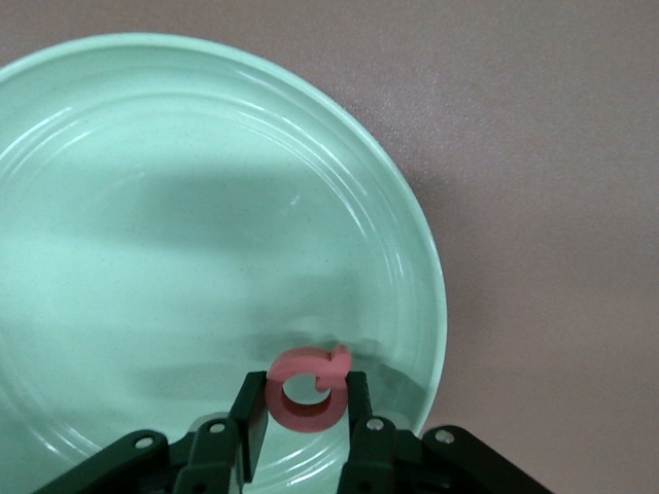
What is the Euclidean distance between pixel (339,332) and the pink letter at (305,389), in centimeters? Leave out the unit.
2.8
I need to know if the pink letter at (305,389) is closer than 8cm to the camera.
no
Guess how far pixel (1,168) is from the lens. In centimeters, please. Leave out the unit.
14.3
